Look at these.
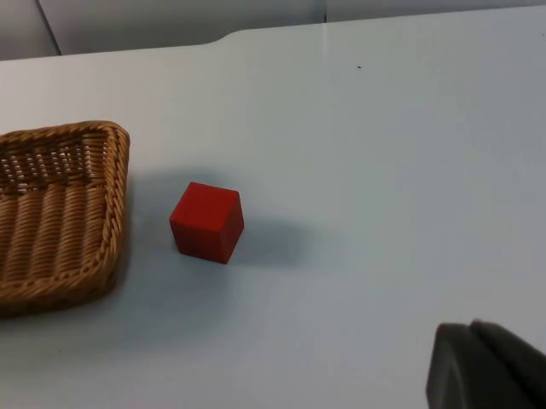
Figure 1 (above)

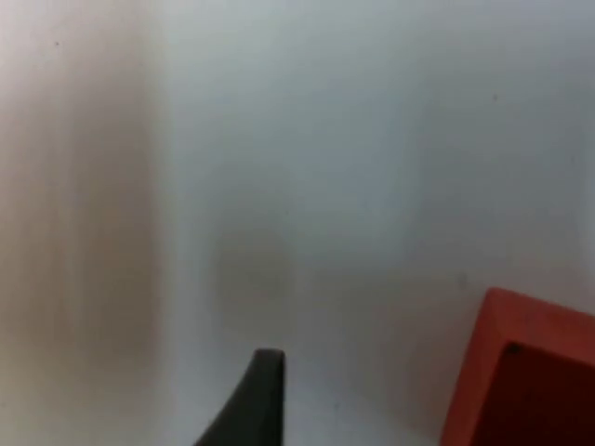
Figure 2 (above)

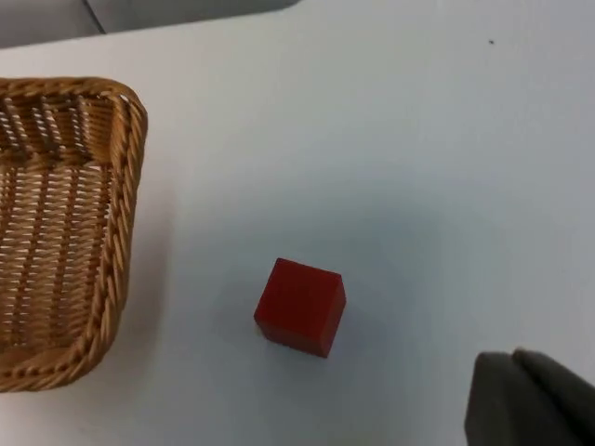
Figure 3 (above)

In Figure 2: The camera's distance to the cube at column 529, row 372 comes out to 4 in.
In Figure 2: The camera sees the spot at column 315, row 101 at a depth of 7 in.
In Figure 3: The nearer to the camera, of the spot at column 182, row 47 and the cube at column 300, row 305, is the cube at column 300, row 305.
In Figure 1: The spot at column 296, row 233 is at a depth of 20 in.
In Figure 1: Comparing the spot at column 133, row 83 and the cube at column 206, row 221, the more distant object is the spot at column 133, row 83.
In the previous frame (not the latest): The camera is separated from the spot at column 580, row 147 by 6 in.
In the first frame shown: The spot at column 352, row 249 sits 19 in from the camera.
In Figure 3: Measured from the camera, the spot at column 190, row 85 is 23 in away.
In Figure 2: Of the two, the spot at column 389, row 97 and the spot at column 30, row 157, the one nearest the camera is the spot at column 389, row 97.
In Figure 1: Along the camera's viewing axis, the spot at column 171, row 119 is 25 in out.
